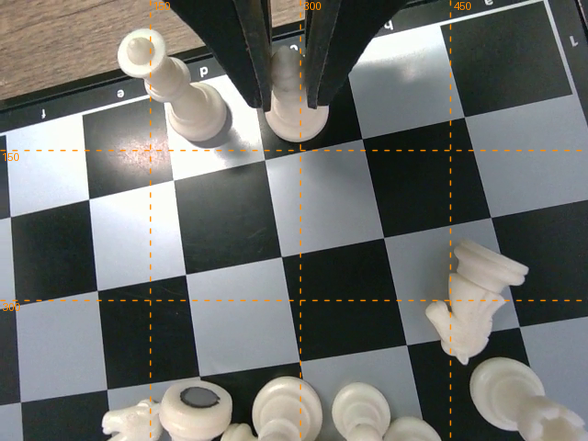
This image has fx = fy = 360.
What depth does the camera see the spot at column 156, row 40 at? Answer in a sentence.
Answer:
Relative to the camera, the spot at column 156, row 40 sits at a depth of 84 millimetres.
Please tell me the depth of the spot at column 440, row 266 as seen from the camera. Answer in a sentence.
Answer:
The z-distance from the camera to the spot at column 440, row 266 is 105 millimetres.
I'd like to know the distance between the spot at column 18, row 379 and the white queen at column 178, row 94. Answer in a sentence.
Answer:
The estimated distance from the white queen at column 178, row 94 to the spot at column 18, row 379 is 109 millimetres.
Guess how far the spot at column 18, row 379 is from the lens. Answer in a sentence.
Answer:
In camera coordinates, the spot at column 18, row 379 has a depth of 119 millimetres.
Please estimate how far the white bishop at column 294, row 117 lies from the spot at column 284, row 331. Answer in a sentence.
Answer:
distance from the white bishop at column 294, row 117 to the spot at column 284, row 331 is roughly 64 millimetres
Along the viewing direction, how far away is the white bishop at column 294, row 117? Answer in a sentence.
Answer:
Measured from the camera, the white bishop at column 294, row 117 is 108 millimetres away.
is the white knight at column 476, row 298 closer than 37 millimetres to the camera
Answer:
No
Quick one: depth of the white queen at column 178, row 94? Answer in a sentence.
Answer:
The camera's distance to the white queen at column 178, row 94 comes out to 97 millimetres.
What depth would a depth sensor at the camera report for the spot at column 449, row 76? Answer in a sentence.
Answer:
From the viewpoint of this photo, the spot at column 449, row 76 is 112 millimetres away.
